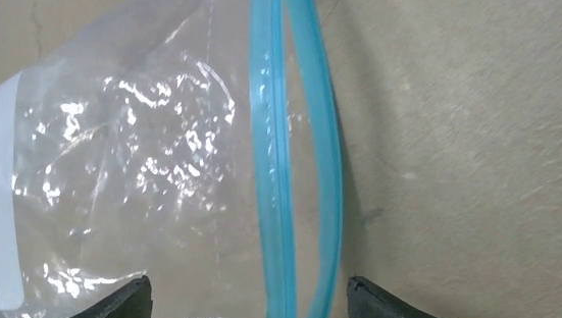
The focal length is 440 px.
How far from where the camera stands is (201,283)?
0.242 m

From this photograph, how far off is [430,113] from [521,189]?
4.0 cm

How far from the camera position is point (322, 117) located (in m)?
0.188

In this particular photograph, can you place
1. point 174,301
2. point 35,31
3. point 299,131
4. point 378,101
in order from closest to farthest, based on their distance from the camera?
point 378,101
point 299,131
point 174,301
point 35,31

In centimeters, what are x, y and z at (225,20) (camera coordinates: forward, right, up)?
(23.3, -2.9, 7.1)

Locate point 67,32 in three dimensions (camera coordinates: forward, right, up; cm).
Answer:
(34.8, -16.9, 10.0)

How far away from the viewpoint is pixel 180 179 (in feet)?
0.848

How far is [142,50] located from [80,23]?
0.312 feet

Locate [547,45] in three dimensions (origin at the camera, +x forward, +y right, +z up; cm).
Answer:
(14.3, 8.1, 3.5)

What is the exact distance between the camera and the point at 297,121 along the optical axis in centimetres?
19.8

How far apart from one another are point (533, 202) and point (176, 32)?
20.1cm

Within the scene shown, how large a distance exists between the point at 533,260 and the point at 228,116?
0.152 meters

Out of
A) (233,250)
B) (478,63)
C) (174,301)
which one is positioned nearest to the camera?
(478,63)

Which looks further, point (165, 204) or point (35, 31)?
point (35, 31)

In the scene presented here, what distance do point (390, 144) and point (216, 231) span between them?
0.111 m

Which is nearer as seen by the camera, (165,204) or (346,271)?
(346,271)

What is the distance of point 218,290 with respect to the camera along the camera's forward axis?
0.234 m

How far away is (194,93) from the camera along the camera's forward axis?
0.828ft

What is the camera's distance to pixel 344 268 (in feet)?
0.588

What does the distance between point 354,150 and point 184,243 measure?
12.2cm

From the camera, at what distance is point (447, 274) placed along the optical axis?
15.4 centimetres

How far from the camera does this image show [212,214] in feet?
0.789

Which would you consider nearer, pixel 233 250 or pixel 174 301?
pixel 233 250
